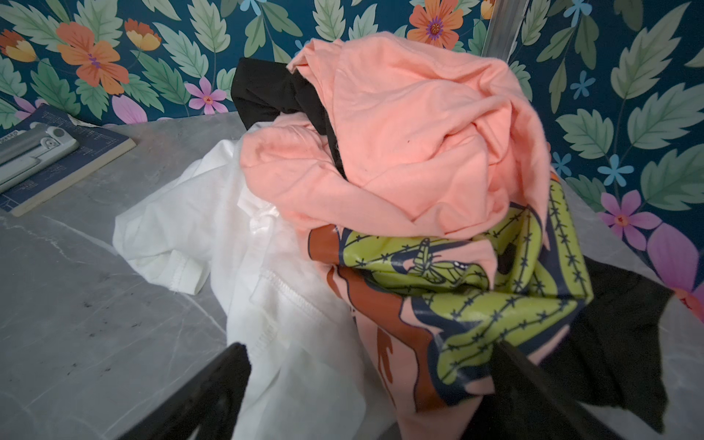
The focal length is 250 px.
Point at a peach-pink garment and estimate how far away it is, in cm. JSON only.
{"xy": [438, 129], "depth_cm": 14.8}
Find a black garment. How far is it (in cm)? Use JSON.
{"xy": [270, 90], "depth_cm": 21.2}
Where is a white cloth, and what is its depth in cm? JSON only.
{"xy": [201, 228], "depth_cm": 18.0}
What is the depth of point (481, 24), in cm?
39.1
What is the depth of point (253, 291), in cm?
15.3
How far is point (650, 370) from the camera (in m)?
0.138
